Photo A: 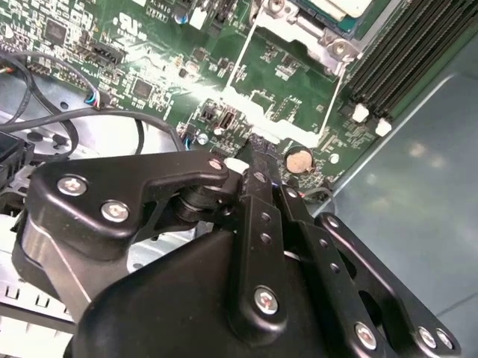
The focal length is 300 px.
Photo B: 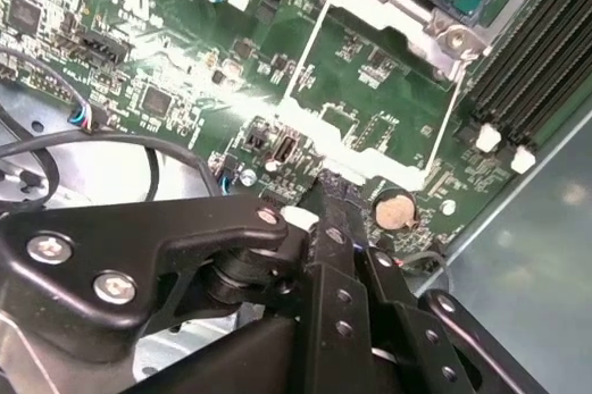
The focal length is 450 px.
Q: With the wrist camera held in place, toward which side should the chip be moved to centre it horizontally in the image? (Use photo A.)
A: right
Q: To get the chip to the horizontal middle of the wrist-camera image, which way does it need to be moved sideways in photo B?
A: right
